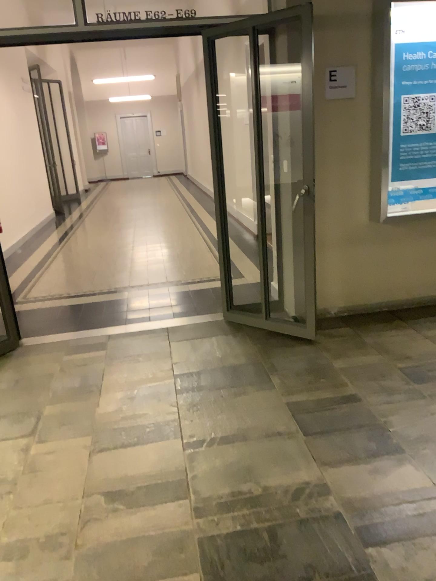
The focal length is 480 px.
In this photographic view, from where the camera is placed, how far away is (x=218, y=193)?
11.7 ft

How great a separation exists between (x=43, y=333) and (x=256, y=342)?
174 cm

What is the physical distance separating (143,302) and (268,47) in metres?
2.39

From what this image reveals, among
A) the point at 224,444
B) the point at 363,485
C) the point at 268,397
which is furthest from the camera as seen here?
the point at 268,397

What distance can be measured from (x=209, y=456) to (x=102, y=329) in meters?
1.92

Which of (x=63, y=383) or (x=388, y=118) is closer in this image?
(x=63, y=383)

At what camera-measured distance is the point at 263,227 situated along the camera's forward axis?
3434 mm

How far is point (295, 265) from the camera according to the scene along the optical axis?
3.64 meters

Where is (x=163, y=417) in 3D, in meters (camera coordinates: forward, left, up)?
(2.65, 0.29, -0.73)

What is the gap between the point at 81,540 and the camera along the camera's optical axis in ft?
6.13

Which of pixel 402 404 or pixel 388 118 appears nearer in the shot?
pixel 402 404

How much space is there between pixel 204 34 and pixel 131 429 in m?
2.55

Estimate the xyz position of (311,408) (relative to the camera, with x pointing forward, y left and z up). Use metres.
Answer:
(2.63, -0.51, -0.68)

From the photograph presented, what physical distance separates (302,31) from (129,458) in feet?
8.39

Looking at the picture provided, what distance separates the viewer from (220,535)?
184 cm

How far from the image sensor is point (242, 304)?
13.4 ft

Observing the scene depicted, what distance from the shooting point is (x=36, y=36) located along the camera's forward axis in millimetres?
3207

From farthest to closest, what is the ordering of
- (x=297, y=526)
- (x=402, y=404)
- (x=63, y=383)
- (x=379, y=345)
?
(x=379, y=345), (x=63, y=383), (x=402, y=404), (x=297, y=526)

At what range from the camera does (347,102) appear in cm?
338

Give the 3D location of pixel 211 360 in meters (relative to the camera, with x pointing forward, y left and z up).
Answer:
(3.27, 0.04, -0.52)

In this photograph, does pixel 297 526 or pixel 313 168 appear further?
pixel 313 168

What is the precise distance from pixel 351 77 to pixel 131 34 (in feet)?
5.01

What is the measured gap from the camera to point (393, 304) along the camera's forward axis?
3861 millimetres
